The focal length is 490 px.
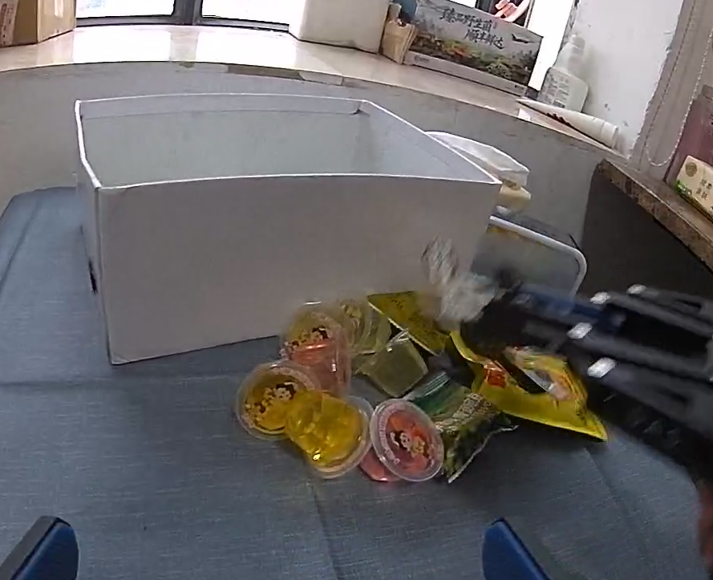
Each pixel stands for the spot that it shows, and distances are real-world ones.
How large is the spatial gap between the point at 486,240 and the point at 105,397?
0.351 m

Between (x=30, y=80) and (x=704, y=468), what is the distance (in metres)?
0.643

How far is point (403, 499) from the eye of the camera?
252 millimetres

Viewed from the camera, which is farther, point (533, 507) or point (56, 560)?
point (533, 507)

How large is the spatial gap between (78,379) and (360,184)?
20.9 cm

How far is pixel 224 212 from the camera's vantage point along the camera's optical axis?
0.859 ft

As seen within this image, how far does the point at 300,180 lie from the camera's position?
276mm

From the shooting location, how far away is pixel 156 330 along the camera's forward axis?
28.2cm

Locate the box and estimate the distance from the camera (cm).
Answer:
(285, 256), 30.2 cm

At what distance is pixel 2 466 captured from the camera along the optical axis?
196 millimetres

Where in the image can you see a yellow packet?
[542,388]

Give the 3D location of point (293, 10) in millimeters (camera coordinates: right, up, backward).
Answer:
(-106, 590, -910)

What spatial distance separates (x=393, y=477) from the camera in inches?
10.11

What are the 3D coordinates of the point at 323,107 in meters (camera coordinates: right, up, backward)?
(-0.028, 0.185, -0.475)

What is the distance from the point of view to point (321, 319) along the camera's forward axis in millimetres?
313

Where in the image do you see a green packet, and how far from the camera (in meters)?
[466,424], 0.282 meters

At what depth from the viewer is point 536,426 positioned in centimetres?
33.0

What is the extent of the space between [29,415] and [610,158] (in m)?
0.880

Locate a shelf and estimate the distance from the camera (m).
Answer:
(694, 224), 0.600 m

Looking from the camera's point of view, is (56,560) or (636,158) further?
(636,158)

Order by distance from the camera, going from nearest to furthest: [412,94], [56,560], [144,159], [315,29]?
[56,560], [144,159], [412,94], [315,29]
